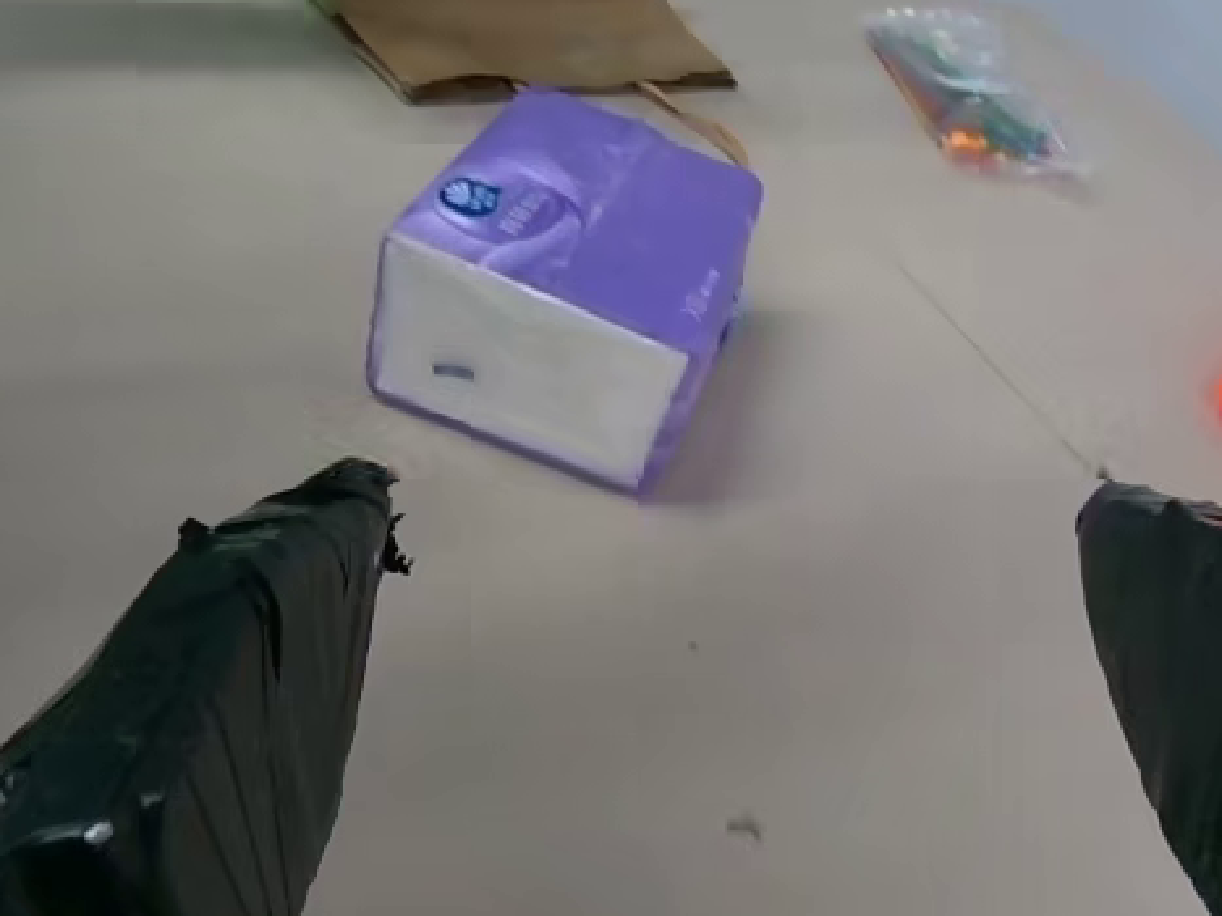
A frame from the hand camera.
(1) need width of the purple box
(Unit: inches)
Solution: 3.5 inches.
